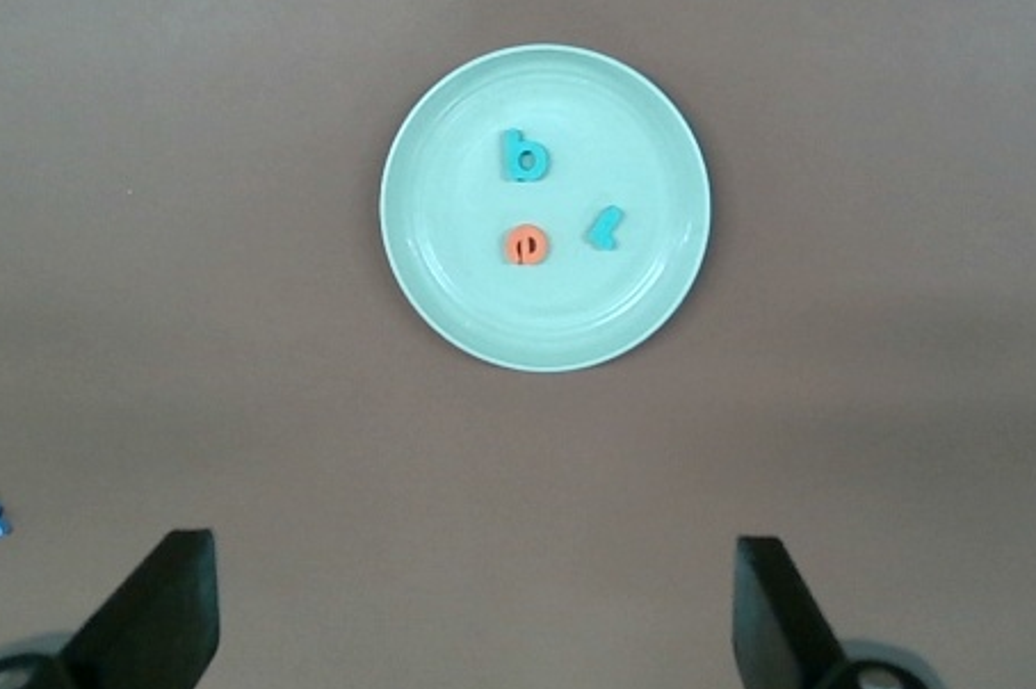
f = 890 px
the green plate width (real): 19.9 cm
